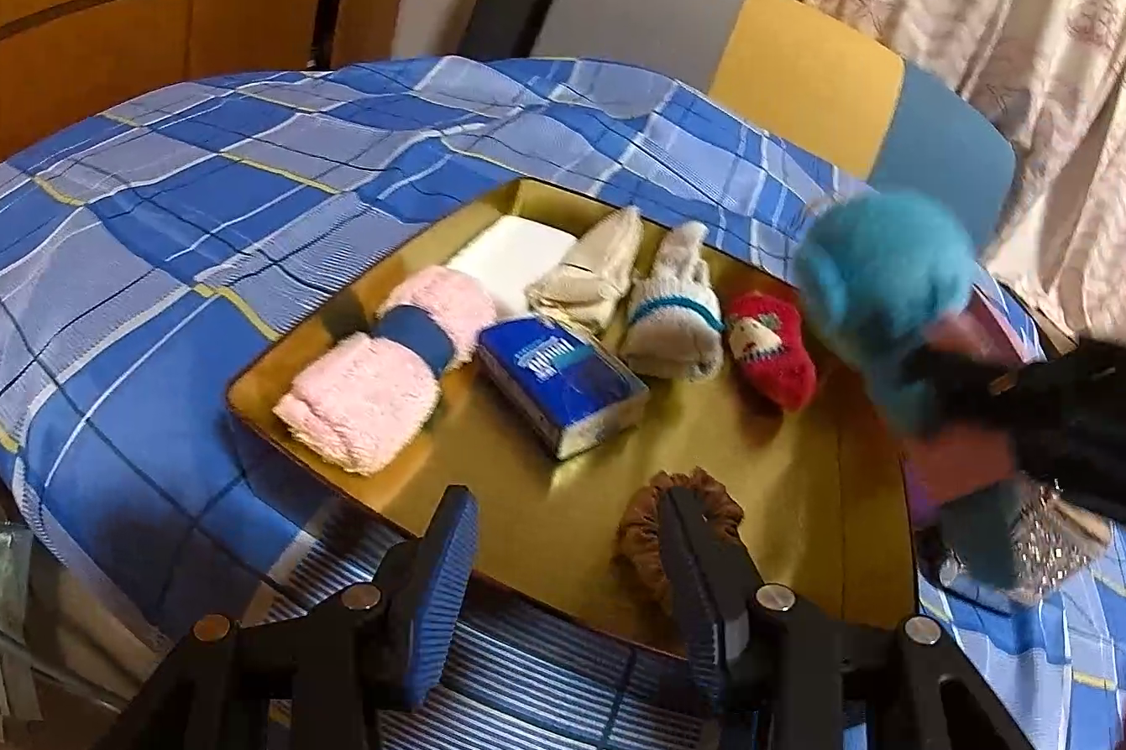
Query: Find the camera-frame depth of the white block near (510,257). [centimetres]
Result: 31.7 centimetres
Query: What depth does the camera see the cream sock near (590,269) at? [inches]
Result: 12.4 inches
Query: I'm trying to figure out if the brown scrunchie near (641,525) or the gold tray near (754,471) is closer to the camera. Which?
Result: the brown scrunchie
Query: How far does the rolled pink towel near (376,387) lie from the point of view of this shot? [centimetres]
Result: 19.2 centimetres
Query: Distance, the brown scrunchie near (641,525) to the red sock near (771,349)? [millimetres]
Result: 157 millimetres
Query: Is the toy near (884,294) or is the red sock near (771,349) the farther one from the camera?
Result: the red sock
